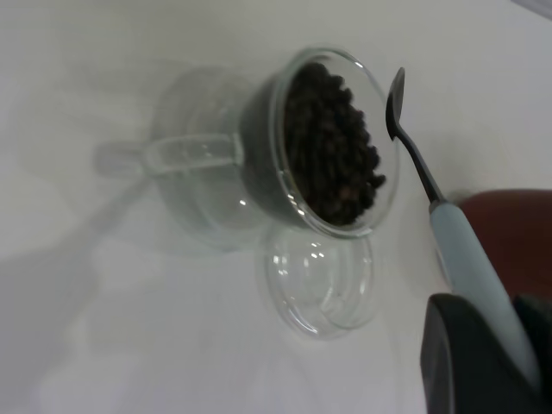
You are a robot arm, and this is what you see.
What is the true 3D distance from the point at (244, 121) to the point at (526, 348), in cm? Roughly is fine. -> about 16 cm
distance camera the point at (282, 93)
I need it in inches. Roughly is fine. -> about 9 in
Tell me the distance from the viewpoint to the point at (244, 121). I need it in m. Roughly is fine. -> about 0.23 m
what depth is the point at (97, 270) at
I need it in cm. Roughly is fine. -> about 24 cm
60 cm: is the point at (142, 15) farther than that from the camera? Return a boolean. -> false
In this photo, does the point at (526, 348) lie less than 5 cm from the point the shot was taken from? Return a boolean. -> false
